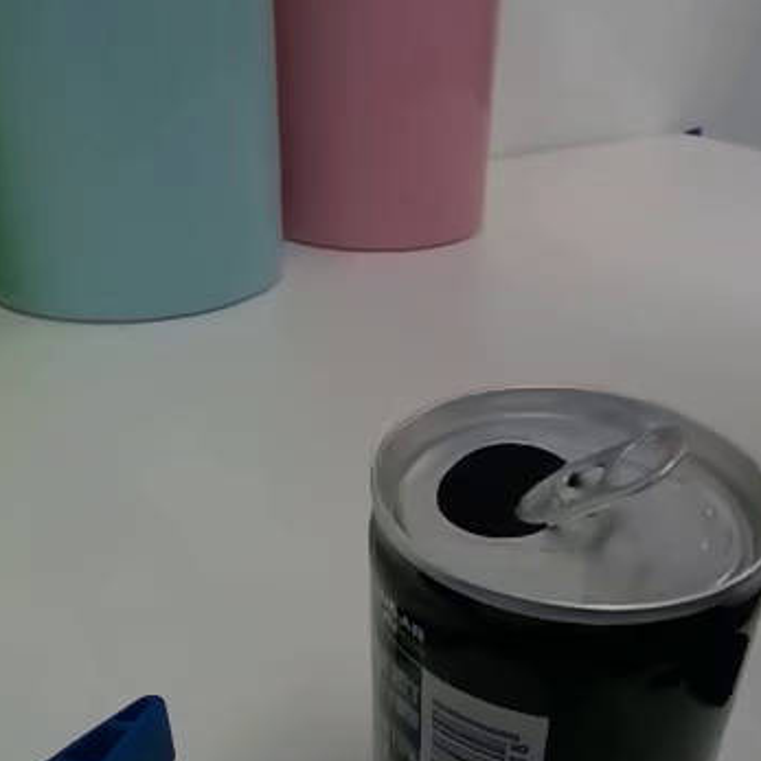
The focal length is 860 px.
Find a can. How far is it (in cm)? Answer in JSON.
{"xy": [566, 709], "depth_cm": 9.7}
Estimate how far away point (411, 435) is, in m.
0.118
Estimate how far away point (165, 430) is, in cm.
31.9
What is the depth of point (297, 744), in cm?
19.8
